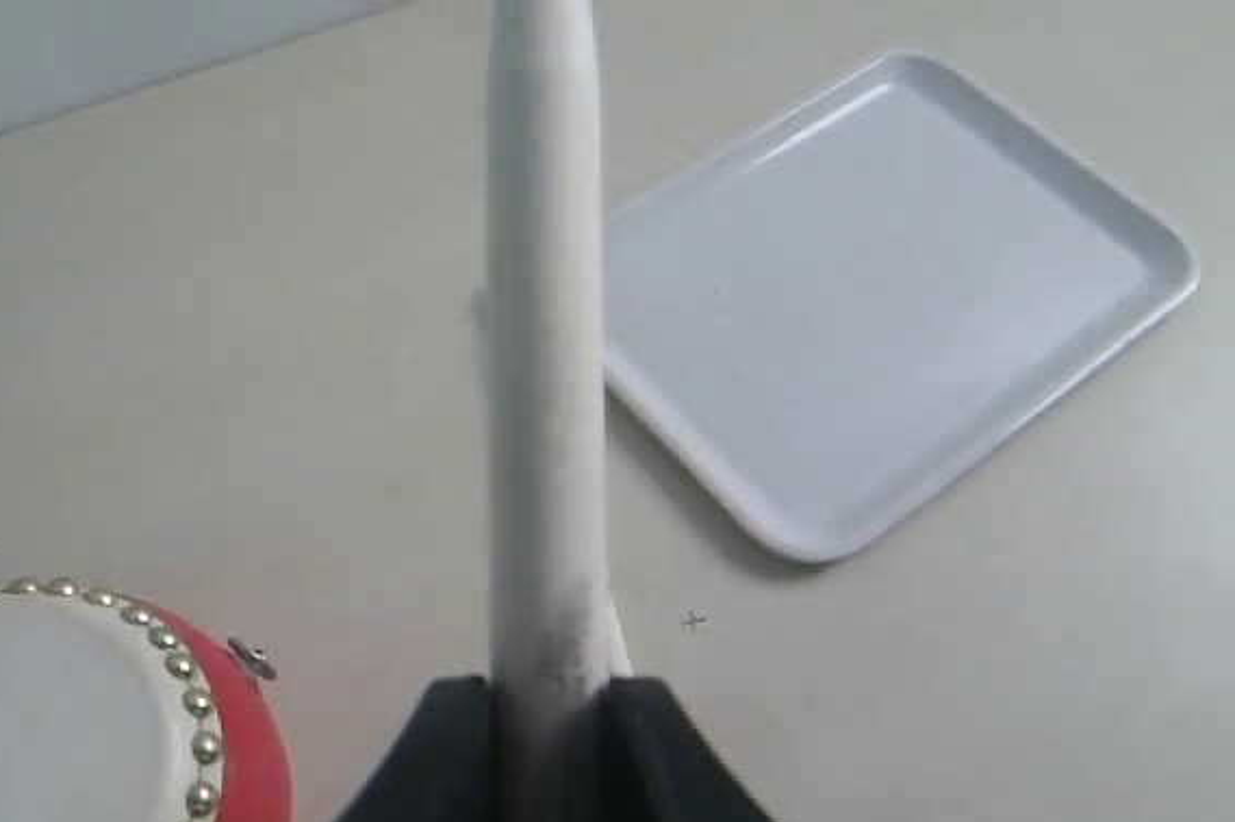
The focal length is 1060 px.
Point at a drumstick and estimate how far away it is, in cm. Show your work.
Pixel: (552, 649)
Edges: (492, 520), (603, 519)
Span in the image = √((603 - 492)² + (520 - 519)²) = 111 px
Real span ≈ 1.2 cm
Depth = focal length × real span / span in the image = 1060 × 1.2 / 111 = 11.5 cm
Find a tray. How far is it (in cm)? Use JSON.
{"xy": [867, 291], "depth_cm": 49.2}
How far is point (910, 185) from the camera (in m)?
0.524
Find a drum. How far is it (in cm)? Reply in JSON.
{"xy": [70, 771], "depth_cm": 27.9}
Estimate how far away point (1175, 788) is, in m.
0.382
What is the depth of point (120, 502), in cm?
43.8
